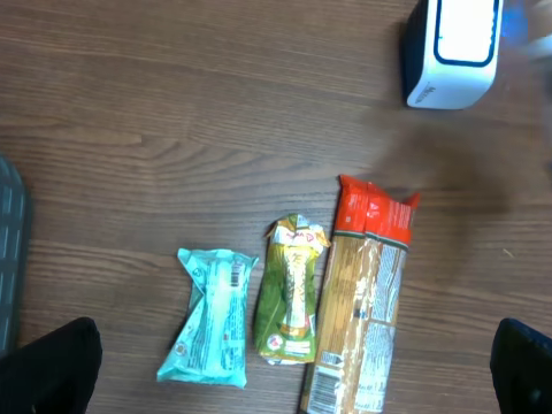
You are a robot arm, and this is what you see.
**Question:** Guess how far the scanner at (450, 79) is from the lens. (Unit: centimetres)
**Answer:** 40.5 cm.

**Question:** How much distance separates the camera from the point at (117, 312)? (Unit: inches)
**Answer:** 14.6 in.

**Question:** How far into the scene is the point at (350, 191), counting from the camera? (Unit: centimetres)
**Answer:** 40.2 cm.

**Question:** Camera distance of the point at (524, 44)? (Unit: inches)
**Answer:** 19.7 in.

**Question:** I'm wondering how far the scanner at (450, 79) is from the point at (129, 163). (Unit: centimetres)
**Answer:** 36.1 cm.

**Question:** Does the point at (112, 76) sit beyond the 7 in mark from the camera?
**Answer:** Yes.

